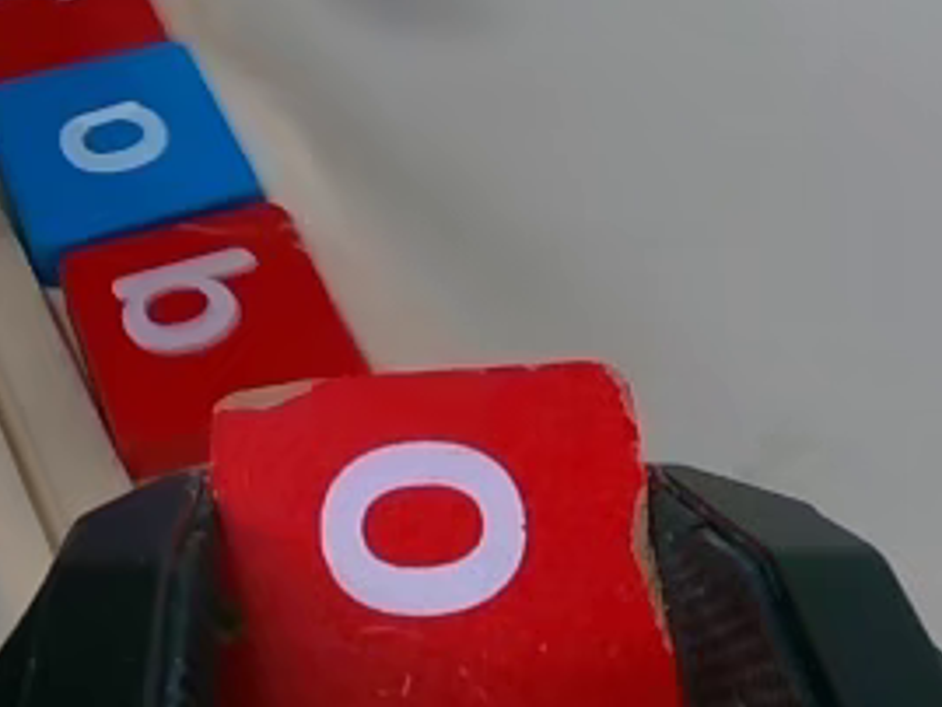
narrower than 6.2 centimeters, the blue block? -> yes
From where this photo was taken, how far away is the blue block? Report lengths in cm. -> approximately 17.8 centimeters
